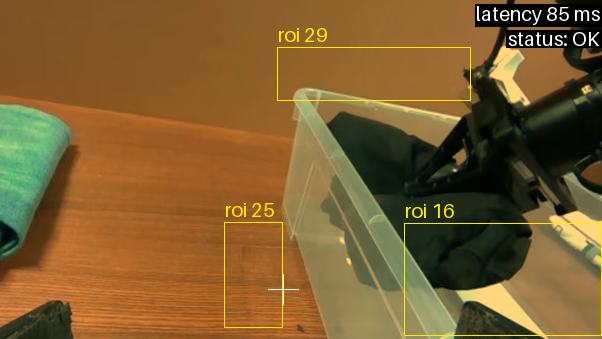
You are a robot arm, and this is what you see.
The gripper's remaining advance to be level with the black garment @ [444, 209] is 159 millimetres.
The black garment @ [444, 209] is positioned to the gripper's right.
